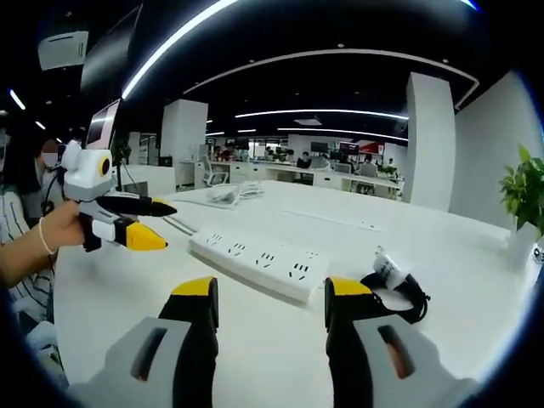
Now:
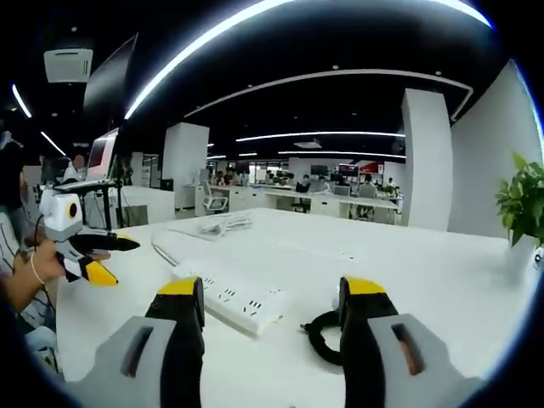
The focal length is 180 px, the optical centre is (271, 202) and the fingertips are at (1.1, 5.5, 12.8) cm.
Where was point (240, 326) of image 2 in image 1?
[284, 295]
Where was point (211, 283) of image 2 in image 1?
[242, 248]
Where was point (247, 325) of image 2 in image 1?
[293, 292]
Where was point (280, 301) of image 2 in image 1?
[324, 263]
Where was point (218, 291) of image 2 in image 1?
[253, 256]
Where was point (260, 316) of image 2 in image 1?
[308, 281]
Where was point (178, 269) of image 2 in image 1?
[198, 236]
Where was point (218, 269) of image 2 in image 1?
[242, 236]
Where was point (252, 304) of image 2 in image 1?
[297, 268]
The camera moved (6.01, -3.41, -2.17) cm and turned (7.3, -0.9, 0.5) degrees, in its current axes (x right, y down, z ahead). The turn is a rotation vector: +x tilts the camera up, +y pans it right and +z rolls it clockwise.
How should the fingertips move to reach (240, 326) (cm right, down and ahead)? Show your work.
Match in image 1: (284, 295)
Lens distortion: too large to triangulate
Depth by eye ≈ 18.6 cm
Right of the camera ≈ -4.0 cm
Down from the camera ≈ 15.9 cm
Offset = (right, down, depth) - fingertips = (-4.0, 15.9, 18.6) - (1.1, 5.5, 12.8) = (-5.1, 10.4, 5.8) cm
Between the fingers? no
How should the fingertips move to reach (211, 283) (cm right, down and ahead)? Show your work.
Match in image 1: (242, 248)
Lens distortion: too large to triangulate
Depth by eye ≈ 25.1 cm
Right of the camera ≈ -9.5 cm
Down from the camera ≈ 12.8 cm
Offset = (right, down, depth) - fingertips = (-9.5, 12.8, 25.1) - (1.1, 5.5, 12.8) = (-10.6, 7.3, 12.3) cm
Between the fingers? no
